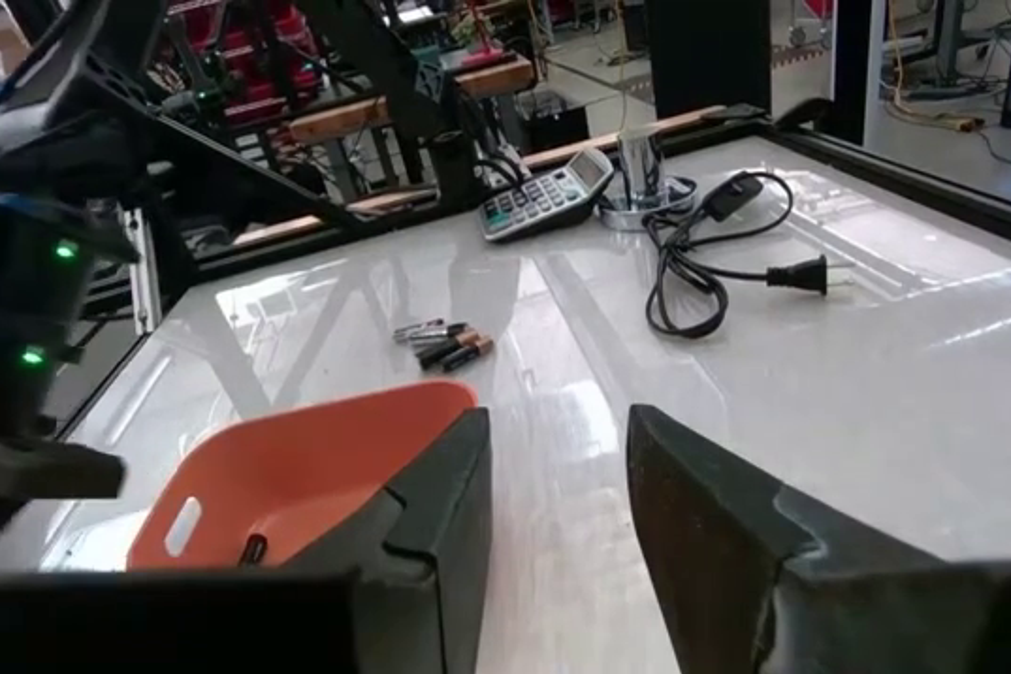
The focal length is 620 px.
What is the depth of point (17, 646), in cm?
3.5
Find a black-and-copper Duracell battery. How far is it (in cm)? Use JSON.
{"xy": [467, 354], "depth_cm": 43.4}
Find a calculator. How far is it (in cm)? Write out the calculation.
Pixel: (552, 204)
Edge pixels: (484, 236), (612, 171)
Apparent size = √((612 - 484)² + (236 - 171)²) = 144 px
True size ≈ 13.9 cm
Depth = focal length · true size / apparent size = 620 · 13.9 / 144 = 59.8 cm
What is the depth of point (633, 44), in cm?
497.4
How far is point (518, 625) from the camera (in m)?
0.252
